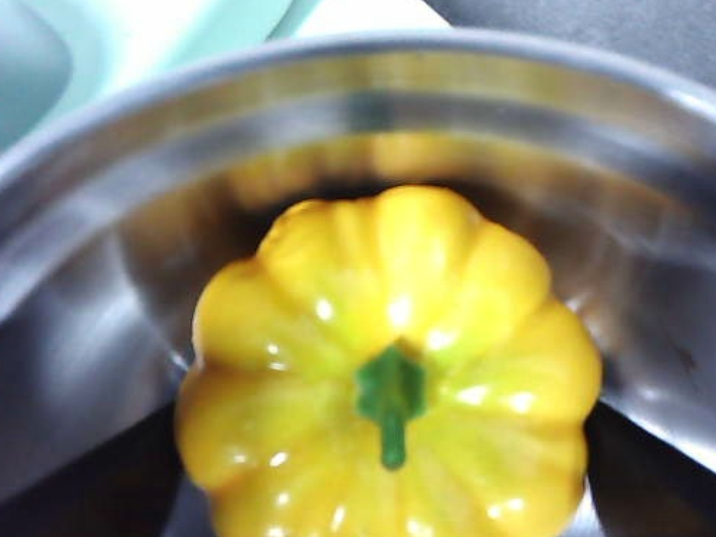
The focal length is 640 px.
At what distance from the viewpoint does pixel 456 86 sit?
89 millimetres

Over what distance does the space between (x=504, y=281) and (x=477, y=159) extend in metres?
0.022

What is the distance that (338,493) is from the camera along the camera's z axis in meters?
0.101

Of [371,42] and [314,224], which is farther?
[314,224]

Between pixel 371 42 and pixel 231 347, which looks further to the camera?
pixel 231 347

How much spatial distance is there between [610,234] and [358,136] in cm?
5.2

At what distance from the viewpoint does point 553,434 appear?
102 mm

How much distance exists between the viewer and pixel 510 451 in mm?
101

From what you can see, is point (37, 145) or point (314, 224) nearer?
point (37, 145)

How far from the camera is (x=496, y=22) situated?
0.206m

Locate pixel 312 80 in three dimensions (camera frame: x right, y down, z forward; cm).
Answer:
(-0.6, -2.5, 8.6)

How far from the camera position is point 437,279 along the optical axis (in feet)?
0.341

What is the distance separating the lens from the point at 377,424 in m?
0.102

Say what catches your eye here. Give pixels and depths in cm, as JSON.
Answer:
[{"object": "pumpkin", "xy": [388, 395], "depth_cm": 9.7}]

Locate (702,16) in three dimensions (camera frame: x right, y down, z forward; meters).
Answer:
(0.110, -0.081, 0.204)

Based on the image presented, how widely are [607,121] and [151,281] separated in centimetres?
8.3

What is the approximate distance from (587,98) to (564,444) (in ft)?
0.175

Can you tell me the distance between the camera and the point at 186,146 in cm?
9.6
